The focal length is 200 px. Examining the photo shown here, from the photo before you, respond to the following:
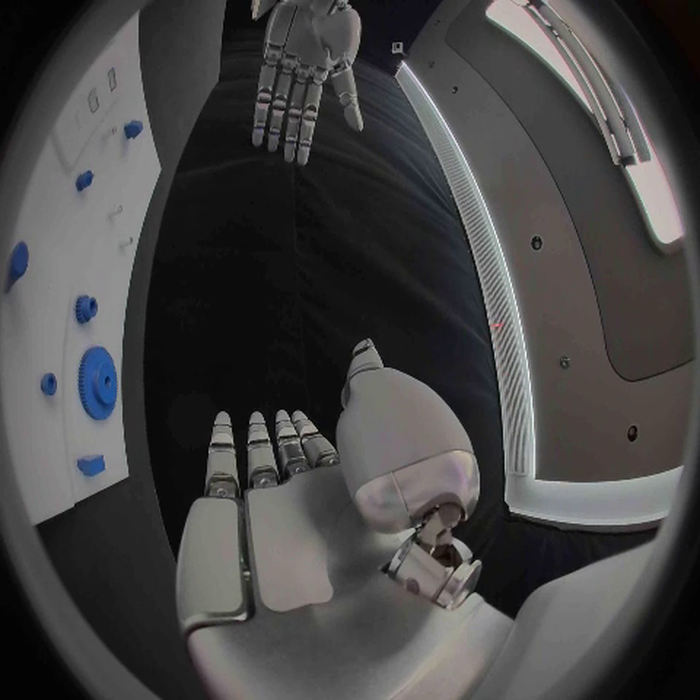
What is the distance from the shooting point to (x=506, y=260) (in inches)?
41.15

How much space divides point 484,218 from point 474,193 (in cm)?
19.7

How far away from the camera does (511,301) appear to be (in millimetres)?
1034

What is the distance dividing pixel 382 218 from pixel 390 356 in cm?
49.9

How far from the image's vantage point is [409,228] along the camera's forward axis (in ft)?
2.815

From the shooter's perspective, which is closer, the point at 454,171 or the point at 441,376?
the point at 441,376

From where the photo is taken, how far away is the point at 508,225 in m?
0.997

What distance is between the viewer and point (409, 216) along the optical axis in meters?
0.882

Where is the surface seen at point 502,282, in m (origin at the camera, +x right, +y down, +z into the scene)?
(1.089, -0.373, 1.069)

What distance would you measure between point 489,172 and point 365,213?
1.254 metres

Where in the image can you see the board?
(75, 263)

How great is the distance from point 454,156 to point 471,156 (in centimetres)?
15.6

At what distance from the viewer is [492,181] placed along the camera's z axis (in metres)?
1.033

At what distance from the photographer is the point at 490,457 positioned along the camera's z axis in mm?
795

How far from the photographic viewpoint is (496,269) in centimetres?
109.0

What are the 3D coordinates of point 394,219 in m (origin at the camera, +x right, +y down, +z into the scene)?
(0.231, -0.485, 0.820)
